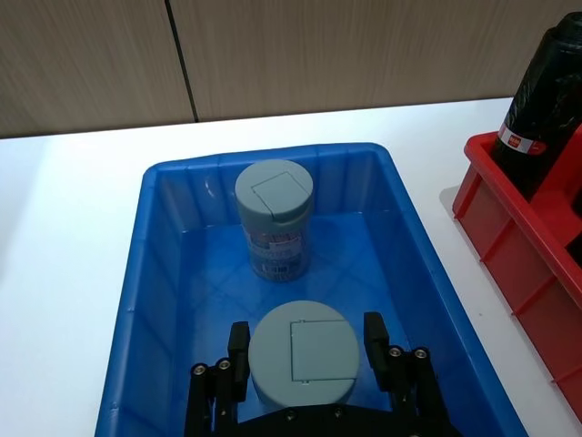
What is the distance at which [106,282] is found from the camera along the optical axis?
273 mm

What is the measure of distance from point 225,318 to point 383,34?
12.53 inches

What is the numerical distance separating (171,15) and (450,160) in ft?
1.00

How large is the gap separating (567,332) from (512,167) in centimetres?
10.9

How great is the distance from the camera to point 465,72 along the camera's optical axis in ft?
1.37

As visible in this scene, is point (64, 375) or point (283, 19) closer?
point (64, 375)

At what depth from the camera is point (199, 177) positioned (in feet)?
0.85

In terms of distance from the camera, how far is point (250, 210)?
20.6cm

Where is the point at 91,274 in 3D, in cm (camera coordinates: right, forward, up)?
(-15.7, 27.7, -4.7)

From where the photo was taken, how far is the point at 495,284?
0.882ft

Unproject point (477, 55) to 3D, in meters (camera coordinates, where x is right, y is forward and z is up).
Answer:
(0.210, 0.403, 0.180)

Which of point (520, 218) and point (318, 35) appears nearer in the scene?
point (520, 218)

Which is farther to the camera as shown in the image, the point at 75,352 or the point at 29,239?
the point at 29,239

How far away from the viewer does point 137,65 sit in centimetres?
35.5

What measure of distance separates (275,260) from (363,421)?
128 mm

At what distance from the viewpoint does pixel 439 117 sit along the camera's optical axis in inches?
16.61

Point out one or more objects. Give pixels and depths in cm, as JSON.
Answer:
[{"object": "blue box", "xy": [159, 274], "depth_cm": 22.1}]

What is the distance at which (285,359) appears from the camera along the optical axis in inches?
6.22
